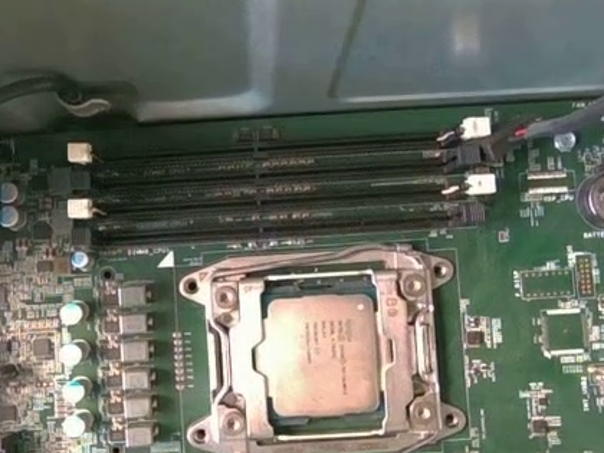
To grasp the cpu @ [322, 357], what opening width is needed? Measure in centimeters. Digits only. 4.4
Depth of the cpu @ [322, 357] from the viewer? Measure in centimeters. Digits only. 20.6
